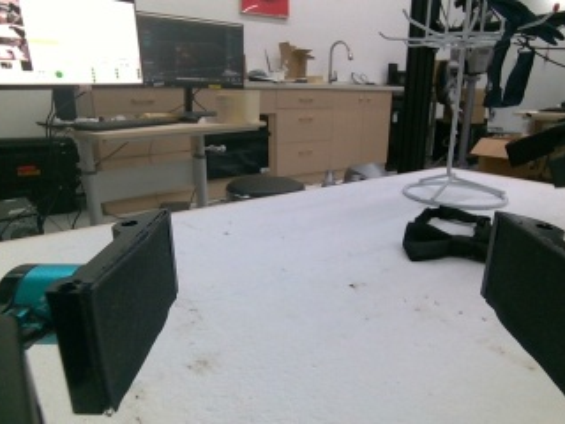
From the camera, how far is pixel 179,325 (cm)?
23.6 centimetres
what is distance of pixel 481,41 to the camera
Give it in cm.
46.2 centimetres
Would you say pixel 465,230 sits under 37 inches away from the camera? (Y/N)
Y
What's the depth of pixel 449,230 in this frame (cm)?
39.8 centimetres
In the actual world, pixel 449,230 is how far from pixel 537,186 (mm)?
299 millimetres
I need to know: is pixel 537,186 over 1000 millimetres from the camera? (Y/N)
N
